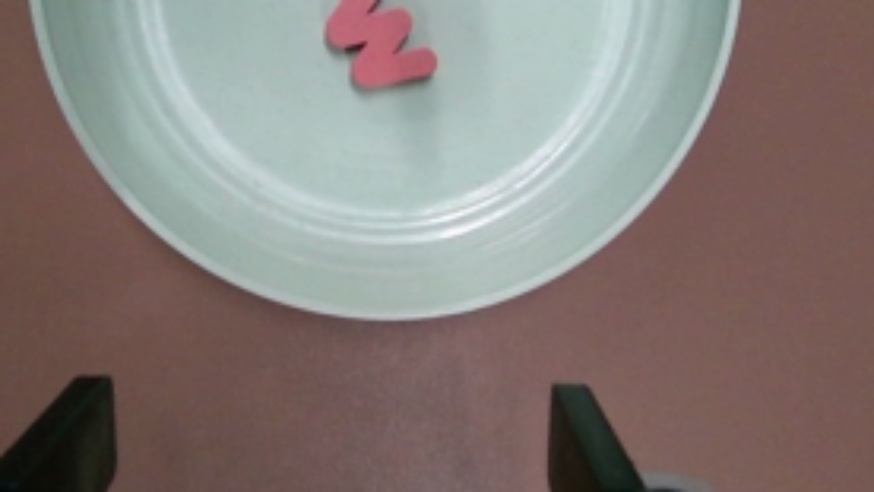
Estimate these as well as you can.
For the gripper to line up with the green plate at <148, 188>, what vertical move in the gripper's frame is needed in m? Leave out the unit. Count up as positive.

0.044

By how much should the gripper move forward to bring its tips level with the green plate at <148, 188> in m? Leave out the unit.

0.048

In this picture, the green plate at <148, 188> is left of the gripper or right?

left

